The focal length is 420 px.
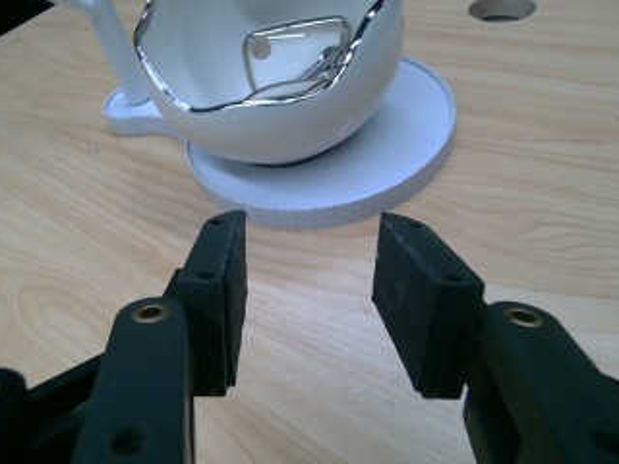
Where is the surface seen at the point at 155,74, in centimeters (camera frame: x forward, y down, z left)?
(19.3, -7.5, 7.3)

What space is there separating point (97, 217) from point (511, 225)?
23.4 centimetres

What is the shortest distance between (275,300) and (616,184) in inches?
6.96

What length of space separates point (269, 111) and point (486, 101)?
161 mm

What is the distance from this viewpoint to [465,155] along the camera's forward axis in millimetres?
244

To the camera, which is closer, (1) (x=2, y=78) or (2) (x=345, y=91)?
(2) (x=345, y=91)

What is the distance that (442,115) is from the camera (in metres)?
0.250

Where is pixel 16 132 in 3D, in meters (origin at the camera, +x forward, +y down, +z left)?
(0.338, -0.085, 0.250)

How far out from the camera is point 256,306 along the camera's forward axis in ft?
0.649

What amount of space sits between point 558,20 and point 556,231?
210mm

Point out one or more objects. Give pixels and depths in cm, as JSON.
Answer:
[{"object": "bowl", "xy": [275, 107], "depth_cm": 18.0}]

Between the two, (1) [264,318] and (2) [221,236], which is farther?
(1) [264,318]

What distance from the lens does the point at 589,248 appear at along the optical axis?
196 mm

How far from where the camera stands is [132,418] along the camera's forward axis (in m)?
0.048

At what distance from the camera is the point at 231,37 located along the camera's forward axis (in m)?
0.265

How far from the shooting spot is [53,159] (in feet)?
0.997

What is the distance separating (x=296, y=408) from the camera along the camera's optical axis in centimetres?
16.6

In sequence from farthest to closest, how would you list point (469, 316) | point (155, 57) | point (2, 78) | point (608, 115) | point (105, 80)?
1. point (2, 78)
2. point (105, 80)
3. point (608, 115)
4. point (155, 57)
5. point (469, 316)
